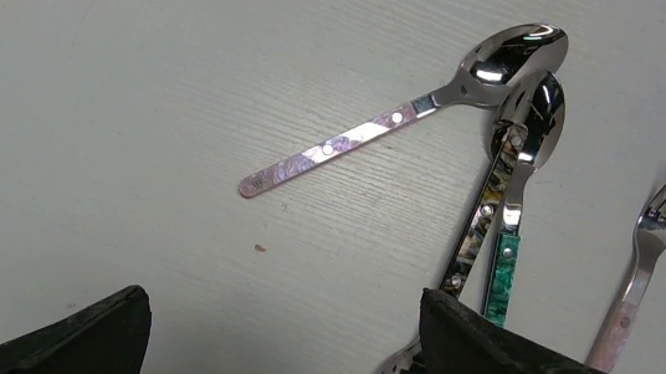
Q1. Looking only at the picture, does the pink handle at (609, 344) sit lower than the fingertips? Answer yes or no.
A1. Yes.

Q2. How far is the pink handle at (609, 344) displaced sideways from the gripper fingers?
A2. Roughly 201 millimeters right for the pink handle at (609, 344).

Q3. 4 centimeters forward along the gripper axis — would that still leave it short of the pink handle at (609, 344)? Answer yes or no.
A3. yes

